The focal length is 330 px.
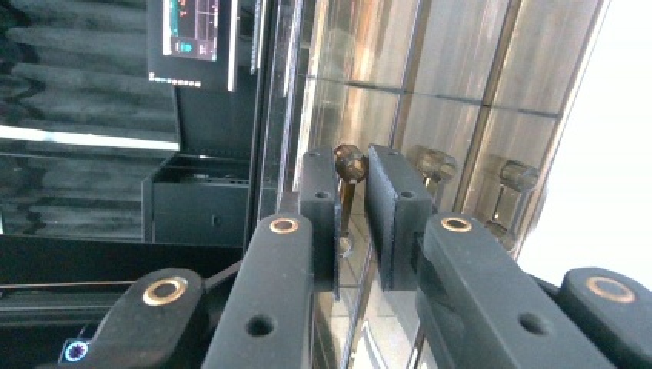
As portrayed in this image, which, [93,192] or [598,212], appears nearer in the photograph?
[598,212]

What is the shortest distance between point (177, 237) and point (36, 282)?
0.433 metres

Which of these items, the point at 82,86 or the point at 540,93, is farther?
the point at 82,86

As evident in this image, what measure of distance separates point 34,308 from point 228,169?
872 mm

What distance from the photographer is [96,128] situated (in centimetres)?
170.9

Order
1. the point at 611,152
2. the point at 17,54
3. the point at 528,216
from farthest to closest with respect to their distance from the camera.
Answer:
the point at 17,54, the point at 528,216, the point at 611,152

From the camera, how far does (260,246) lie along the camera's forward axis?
0.232ft

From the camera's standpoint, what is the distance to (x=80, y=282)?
3.533 ft

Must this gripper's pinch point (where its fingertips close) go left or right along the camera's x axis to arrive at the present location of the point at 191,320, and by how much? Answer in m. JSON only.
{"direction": "left", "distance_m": 0.033}

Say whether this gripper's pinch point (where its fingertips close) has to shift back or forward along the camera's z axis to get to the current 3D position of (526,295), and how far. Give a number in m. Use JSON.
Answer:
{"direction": "back", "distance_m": 0.055}

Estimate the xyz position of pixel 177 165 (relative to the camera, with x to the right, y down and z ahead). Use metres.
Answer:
(-0.698, -0.092, 1.567)

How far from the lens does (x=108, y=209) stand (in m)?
1.838

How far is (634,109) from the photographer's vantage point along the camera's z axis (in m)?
0.106

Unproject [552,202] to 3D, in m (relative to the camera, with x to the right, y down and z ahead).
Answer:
(0.090, 0.007, 0.131)

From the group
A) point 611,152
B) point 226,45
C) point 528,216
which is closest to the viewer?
point 611,152

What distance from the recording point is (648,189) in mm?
101

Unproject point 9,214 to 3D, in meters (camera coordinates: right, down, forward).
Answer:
(-1.702, 0.160, 1.786)

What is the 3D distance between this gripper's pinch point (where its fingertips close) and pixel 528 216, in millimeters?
78

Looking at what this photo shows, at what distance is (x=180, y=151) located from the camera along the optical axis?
64.68 inches

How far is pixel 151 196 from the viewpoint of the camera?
1.247m

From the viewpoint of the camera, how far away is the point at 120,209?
1847 mm

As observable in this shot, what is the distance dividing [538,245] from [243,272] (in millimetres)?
126

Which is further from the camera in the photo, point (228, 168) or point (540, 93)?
point (228, 168)

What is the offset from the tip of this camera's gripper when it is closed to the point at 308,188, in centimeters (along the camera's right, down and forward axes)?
(-1.5, -0.1, -2.0)

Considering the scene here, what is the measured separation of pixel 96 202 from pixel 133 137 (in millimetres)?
430

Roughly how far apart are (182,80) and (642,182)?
153.7 centimetres

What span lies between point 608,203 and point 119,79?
2000 millimetres
